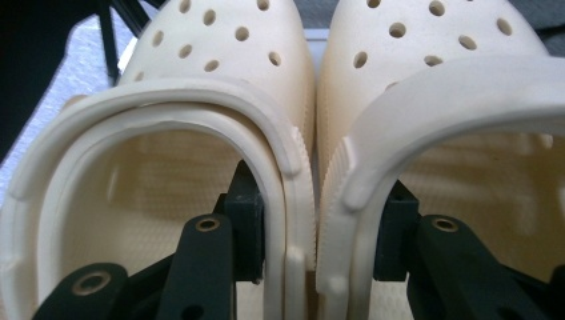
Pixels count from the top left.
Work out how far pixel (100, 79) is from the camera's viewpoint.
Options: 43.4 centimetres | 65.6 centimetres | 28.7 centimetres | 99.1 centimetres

99.1 centimetres

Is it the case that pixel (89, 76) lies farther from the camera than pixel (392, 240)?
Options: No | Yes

Yes

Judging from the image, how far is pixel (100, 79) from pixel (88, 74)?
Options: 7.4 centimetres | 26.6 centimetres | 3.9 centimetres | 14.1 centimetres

3.9 centimetres

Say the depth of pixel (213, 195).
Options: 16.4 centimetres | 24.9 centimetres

16.4 centimetres

